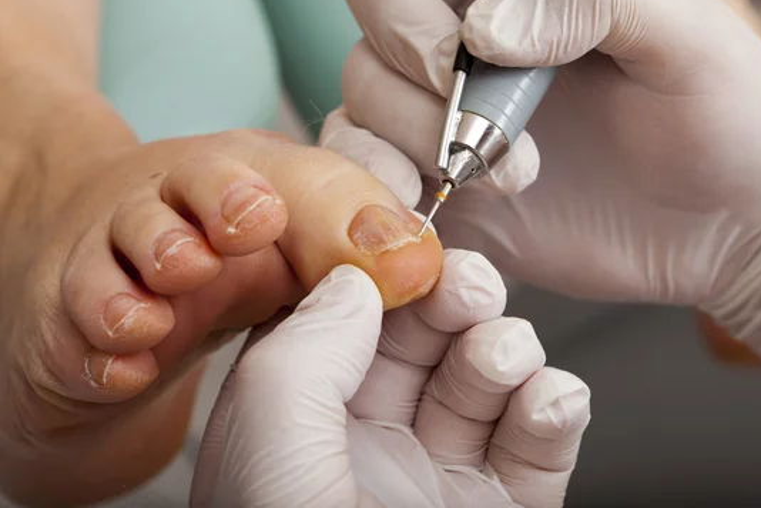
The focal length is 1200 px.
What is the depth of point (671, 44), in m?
0.295
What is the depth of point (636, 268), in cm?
35.2
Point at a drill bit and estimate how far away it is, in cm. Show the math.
Position in the image: (436, 206)
Endpoints: (419, 237), (449, 183)
Apparent size = √((449 - 419)² + (237 - 183)²) = 62 px
Real size ≈ 1.4 cm
Distance = focal length · real size / apparent size = 1200 · 1.4 / 62 = 27.1 cm
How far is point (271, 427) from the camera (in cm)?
24.0
